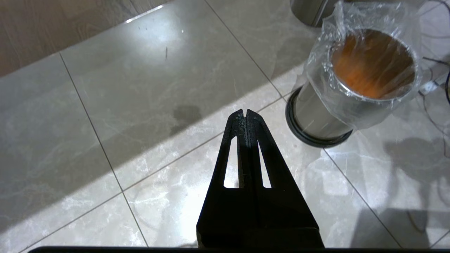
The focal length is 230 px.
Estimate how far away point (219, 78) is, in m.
0.848
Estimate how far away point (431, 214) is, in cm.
68.5
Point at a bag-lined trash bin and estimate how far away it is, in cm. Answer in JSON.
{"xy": [363, 71], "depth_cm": 62.2}
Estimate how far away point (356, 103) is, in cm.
47.8
